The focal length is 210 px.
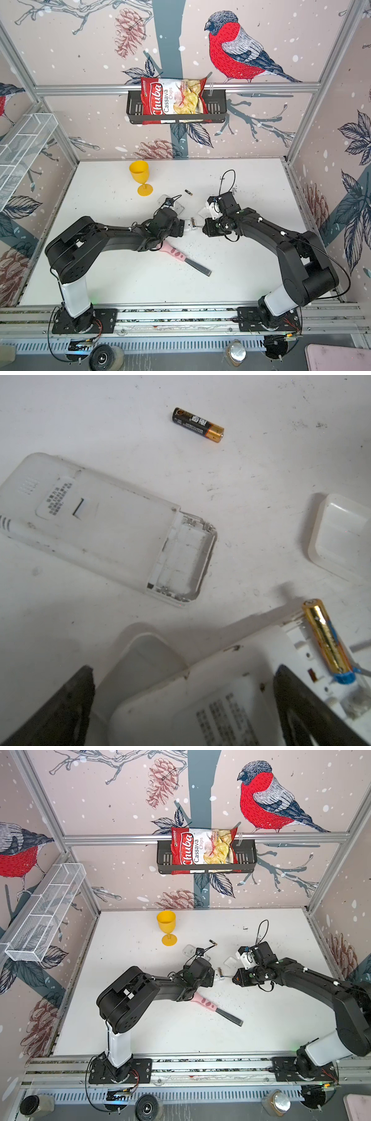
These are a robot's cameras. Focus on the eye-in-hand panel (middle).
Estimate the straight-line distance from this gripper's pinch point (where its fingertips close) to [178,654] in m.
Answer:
0.020

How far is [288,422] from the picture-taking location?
189 millimetres

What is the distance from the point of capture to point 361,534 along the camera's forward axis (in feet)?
0.507

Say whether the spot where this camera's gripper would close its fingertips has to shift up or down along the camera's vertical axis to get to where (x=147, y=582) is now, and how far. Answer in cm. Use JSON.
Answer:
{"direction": "up", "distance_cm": 3.8}

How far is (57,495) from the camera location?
12.2 centimetres

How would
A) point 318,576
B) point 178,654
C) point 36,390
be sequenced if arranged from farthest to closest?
point 36,390
point 318,576
point 178,654

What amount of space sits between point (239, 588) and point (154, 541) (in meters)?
0.059

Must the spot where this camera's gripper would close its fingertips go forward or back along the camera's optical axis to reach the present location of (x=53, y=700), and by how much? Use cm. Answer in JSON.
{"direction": "back", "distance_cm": 2.2}

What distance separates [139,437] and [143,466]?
0.028 meters

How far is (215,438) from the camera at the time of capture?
16.7 centimetres

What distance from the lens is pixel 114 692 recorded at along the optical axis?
0.106 metres

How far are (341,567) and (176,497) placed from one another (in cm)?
12.0

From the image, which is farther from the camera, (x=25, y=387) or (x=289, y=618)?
(x=25, y=387)

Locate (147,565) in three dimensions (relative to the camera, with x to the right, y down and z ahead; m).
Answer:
(-0.021, 0.002, 0.113)

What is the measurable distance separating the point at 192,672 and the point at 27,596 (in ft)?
0.323

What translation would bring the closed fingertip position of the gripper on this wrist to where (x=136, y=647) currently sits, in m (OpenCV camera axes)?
(-0.024, -0.005, 0.018)

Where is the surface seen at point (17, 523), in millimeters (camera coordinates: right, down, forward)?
(-92, -19, 113)

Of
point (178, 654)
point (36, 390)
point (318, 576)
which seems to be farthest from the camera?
point (36, 390)

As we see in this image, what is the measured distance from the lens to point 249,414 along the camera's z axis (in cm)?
18.6

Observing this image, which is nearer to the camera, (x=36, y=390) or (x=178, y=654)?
(x=178, y=654)

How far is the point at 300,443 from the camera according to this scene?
0.592ft

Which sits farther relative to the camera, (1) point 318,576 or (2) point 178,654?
(1) point 318,576

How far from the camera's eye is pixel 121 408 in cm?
17.1

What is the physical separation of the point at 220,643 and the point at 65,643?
0.276 ft

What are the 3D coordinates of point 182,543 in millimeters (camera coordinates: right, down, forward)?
(-2, -10, 131)

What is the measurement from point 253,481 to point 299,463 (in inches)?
1.84

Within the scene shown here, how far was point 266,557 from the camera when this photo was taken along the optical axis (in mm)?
139
